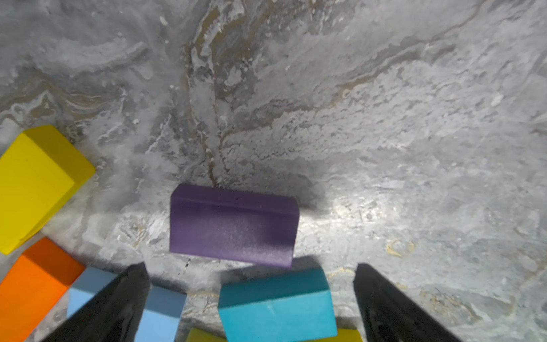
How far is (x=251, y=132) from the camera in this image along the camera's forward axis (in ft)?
0.348

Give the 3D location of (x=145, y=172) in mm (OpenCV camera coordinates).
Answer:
(-66, 0, 109)

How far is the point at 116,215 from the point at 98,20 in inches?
3.52

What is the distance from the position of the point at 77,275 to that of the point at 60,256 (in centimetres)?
1.3

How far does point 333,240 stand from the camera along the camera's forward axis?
129 millimetres

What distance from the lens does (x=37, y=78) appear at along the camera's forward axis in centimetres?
9.1

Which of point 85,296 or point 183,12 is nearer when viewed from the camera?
point 183,12

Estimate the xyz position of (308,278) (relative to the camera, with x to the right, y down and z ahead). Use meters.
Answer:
(0.018, 0.054, 0.128)

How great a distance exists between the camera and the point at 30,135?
8.5 centimetres

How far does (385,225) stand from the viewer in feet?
0.417

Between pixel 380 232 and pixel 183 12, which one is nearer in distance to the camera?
pixel 183 12

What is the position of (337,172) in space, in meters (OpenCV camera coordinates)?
(0.031, 0.000, 0.115)

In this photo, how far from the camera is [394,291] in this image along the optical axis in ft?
0.275

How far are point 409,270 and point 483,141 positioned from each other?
72 millimetres

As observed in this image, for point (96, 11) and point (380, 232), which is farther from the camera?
point (380, 232)

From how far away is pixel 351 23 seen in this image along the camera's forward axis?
9.4 cm

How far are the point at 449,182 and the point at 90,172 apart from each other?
17.7 centimetres

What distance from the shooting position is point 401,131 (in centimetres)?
11.1

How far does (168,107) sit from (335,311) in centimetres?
14.3

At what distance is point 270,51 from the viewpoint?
0.095 m

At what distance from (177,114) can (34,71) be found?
2.70 inches
